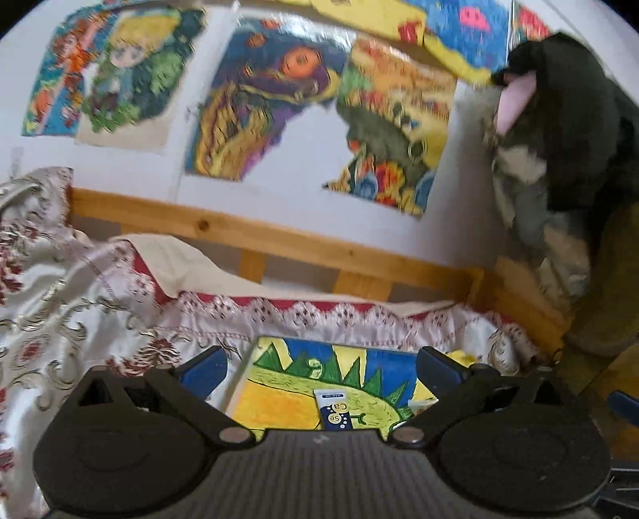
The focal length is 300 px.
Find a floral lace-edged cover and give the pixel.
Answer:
[80,304]

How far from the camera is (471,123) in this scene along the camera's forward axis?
0.57 metres

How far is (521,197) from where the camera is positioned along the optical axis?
1.496 feet

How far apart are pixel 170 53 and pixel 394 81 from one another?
0.49m

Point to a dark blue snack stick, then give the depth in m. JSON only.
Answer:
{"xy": [336, 413], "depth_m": 0.353}

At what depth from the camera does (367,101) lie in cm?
53.0

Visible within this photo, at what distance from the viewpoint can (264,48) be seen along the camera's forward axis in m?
0.46

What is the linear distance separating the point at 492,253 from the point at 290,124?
22.83 inches

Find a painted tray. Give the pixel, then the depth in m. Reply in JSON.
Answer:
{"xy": [280, 403], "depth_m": 0.366}

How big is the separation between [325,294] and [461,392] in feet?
1.51

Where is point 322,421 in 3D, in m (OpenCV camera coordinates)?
(0.000, 0.180, 0.340)

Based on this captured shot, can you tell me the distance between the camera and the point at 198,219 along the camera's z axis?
1.650 ft

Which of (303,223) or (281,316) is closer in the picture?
(281,316)

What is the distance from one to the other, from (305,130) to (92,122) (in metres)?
0.49

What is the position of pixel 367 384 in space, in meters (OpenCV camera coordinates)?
(0.066, 0.159, 0.416)

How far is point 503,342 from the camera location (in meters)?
0.43

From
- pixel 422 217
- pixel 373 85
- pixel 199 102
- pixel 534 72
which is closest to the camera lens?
pixel 534 72

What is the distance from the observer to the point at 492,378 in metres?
0.08

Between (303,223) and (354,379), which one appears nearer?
(354,379)

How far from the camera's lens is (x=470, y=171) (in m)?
0.61
